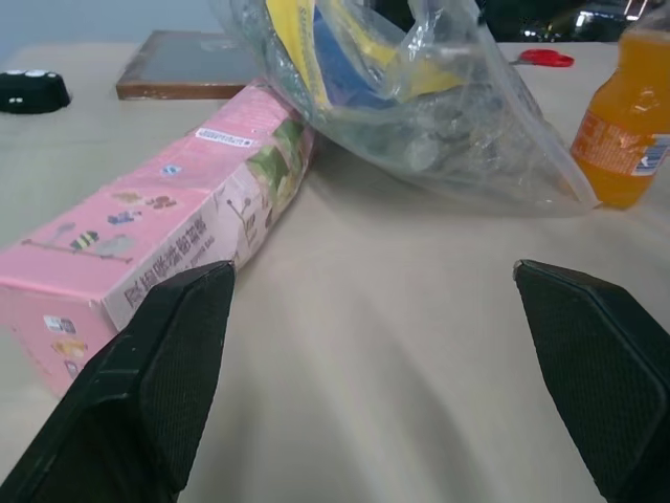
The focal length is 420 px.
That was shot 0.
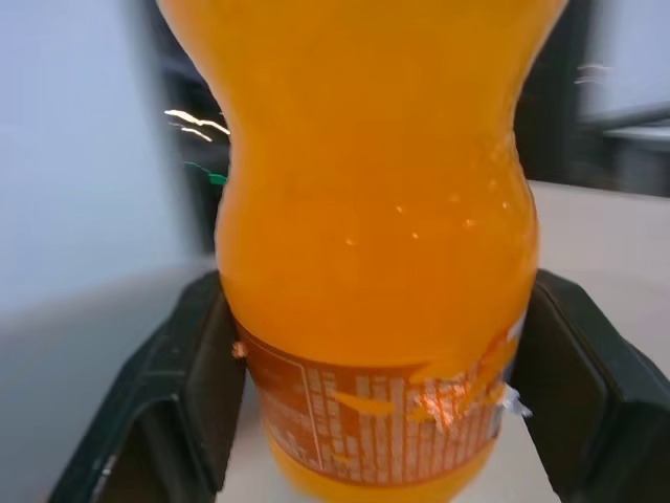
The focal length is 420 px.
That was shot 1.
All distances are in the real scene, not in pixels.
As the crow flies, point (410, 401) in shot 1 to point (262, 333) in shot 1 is 26 millimetres.
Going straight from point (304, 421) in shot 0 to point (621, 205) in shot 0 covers 290 millimetres.
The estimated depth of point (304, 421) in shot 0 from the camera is 152 millimetres.
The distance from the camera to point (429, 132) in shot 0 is 234 millimetres.
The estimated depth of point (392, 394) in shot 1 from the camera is 62 millimetres.
